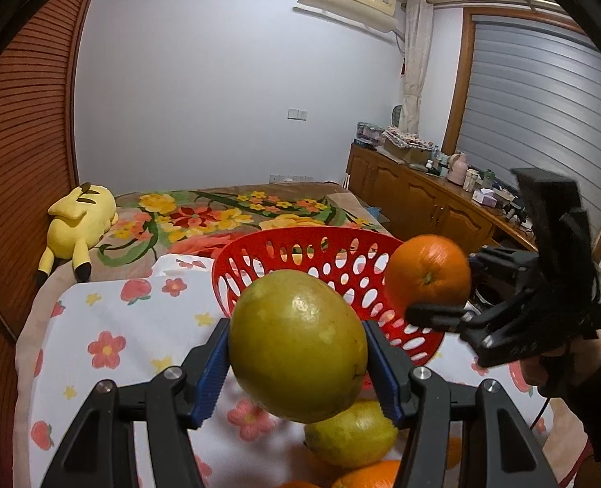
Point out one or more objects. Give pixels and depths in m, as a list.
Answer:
- lemon [298,346]: 0.079 m

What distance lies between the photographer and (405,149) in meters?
1.617

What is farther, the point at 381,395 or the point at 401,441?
the point at 401,441

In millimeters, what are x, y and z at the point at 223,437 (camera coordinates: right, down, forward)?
(-68, 170, 165)

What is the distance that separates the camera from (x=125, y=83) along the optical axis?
1224 millimetres

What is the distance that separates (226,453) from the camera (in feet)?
0.500

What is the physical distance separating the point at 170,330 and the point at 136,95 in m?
1.932

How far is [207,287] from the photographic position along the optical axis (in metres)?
0.328

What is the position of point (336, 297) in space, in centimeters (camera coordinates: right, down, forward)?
(1.5, 2.2, 10.1)

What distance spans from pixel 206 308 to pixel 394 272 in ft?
0.758

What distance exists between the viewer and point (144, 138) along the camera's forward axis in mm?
1537

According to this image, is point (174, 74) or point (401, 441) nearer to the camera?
point (401, 441)

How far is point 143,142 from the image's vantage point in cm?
155.3

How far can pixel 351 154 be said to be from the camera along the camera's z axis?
222.7 cm

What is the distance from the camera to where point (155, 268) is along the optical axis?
588mm

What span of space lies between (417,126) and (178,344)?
2.297 meters

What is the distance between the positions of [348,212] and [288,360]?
1.285m
